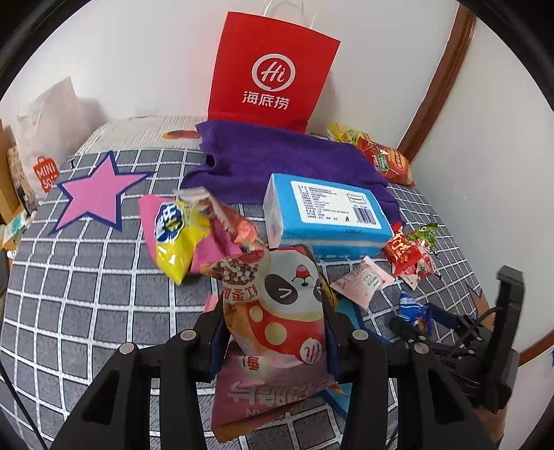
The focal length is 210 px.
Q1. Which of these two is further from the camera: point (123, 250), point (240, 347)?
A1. Point (123, 250)

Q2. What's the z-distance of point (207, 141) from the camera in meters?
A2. 0.308 metres

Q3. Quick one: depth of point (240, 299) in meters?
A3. 0.083 metres

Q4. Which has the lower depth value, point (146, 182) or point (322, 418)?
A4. Point (322, 418)

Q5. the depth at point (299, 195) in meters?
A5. 0.232 metres

